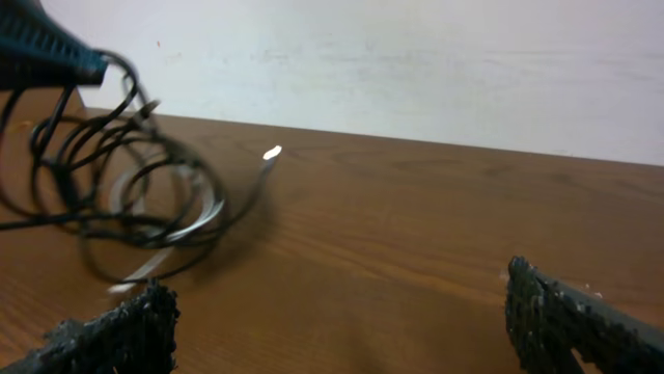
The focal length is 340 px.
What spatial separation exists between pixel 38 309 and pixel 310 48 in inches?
20.61

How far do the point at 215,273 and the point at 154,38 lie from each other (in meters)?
0.628

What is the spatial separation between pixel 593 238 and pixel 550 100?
23.6 centimetres

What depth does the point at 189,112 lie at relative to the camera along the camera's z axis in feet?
2.601

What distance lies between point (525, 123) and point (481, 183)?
14.7cm

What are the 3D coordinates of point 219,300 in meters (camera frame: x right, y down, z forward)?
(-0.102, 0.108, 0.314)

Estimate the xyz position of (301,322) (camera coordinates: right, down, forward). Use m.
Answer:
(-0.024, 0.117, 0.288)

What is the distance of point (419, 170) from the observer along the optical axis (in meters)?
0.510

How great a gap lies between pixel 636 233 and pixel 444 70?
1.078 feet

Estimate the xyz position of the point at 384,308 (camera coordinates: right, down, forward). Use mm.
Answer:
(49, 108, 296)

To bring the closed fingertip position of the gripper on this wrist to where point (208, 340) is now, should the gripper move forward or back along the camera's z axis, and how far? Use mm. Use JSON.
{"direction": "forward", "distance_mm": 184}

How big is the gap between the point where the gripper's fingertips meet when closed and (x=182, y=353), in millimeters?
233

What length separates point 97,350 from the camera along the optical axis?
0.224ft

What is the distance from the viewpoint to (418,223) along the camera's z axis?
398 millimetres

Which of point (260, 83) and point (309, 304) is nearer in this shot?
point (309, 304)

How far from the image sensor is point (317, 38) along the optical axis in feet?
1.943

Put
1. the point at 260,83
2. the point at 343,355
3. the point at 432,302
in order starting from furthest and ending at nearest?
the point at 260,83, the point at 432,302, the point at 343,355

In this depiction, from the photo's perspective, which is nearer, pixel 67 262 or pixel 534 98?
pixel 67 262

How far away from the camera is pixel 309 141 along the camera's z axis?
62.8 centimetres

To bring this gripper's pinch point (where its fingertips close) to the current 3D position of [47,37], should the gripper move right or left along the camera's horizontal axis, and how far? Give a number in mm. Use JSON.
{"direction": "left", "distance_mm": 178}

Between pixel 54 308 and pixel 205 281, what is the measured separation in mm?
141

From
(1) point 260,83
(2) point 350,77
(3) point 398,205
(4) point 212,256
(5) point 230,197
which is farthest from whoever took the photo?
(1) point 260,83

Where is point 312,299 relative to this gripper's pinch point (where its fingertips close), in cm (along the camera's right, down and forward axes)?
(-1.5, 7.0, 21.4)

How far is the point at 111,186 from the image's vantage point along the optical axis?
515mm

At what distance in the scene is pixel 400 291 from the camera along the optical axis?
0.312 m

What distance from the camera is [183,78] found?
2.466 ft

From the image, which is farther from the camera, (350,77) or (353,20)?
(350,77)
